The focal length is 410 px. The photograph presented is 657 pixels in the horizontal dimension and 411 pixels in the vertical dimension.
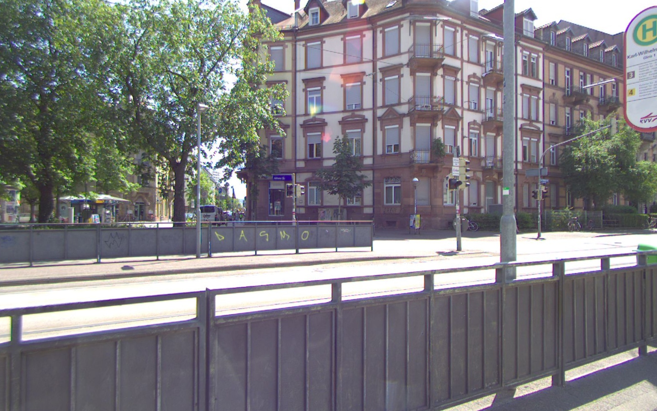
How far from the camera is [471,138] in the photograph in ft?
112

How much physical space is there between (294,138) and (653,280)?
31036 millimetres

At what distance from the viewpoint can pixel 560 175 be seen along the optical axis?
1575 inches

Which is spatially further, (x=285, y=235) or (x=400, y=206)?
(x=400, y=206)

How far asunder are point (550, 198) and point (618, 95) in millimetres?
38479

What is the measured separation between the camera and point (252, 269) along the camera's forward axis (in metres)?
9.75

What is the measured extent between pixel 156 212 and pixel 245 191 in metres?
38.5

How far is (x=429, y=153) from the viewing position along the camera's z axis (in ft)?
101

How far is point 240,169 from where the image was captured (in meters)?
35.1

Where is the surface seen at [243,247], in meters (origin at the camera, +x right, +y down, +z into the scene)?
(-2.53, 1.20, 12.13)

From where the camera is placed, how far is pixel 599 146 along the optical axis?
3429 centimetres

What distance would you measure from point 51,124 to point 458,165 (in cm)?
1708

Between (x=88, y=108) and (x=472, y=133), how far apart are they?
27415mm

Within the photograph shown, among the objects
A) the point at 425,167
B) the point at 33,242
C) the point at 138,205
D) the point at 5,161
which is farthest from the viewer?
the point at 138,205

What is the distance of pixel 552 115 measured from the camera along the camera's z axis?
3960 cm

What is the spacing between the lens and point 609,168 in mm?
33256

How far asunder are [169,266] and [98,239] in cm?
245

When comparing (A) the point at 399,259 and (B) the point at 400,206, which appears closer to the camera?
(A) the point at 399,259

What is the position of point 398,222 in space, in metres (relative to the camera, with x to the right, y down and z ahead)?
(5.11, 1.23, 30.76)

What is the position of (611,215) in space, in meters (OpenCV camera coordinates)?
(24.25, 0.84, 36.71)

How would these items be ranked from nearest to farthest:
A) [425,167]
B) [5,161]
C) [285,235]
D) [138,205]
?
[285,235] → [5,161] → [425,167] → [138,205]

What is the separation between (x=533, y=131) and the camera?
123ft

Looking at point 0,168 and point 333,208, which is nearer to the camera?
point 0,168
